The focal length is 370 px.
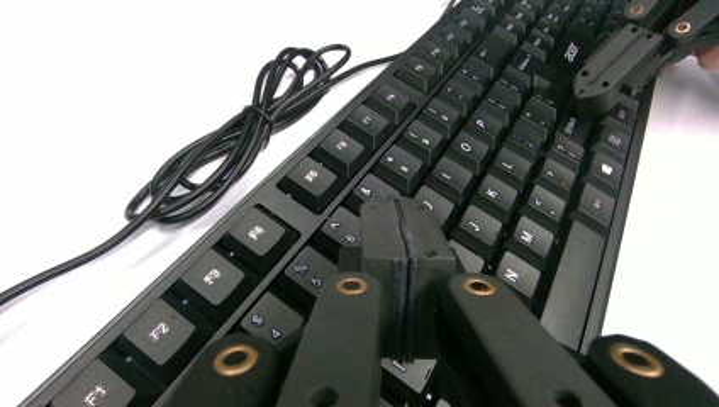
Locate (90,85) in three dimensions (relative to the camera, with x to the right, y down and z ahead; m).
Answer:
(-0.124, -0.054, 0.169)

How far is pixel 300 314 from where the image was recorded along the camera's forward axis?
108 mm

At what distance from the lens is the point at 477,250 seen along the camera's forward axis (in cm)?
13.1

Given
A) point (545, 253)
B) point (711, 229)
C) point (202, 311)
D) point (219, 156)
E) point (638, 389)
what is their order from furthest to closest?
point (711, 229) > point (219, 156) > point (545, 253) > point (202, 311) > point (638, 389)

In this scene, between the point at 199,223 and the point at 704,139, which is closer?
the point at 199,223

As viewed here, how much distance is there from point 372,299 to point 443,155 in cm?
10.7

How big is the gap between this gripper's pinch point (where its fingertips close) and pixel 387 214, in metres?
0.019

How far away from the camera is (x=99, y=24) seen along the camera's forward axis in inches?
7.61

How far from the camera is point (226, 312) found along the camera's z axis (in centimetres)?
10.6

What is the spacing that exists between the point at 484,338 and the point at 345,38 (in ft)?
0.667

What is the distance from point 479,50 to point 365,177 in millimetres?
115

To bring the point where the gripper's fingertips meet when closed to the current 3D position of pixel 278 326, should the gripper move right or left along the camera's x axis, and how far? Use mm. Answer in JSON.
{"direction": "left", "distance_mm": 32}

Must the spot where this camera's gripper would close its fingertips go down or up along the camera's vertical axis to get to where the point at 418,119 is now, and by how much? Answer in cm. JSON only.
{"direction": "up", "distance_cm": 4.4}

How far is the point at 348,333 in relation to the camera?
56 millimetres

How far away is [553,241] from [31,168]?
206 millimetres

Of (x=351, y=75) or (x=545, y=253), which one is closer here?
(x=545, y=253)

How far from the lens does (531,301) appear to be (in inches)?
5.01

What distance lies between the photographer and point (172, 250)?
132mm

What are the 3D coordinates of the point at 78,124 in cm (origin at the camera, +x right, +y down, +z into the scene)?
(-12.0, -3.4, 15.6)

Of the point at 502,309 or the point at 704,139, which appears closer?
the point at 502,309

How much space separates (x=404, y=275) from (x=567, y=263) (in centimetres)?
9.2

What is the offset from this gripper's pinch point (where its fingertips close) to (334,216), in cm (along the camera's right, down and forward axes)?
(-1.8, -0.3, 1.3)

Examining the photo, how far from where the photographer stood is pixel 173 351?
0.096 meters

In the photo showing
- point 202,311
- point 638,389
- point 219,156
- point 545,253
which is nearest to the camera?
point 638,389

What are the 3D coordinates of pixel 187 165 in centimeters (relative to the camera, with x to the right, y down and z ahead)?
(-6.7, -1.5, 14.2)

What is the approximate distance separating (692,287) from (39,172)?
0.898ft

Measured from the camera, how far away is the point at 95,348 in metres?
0.096
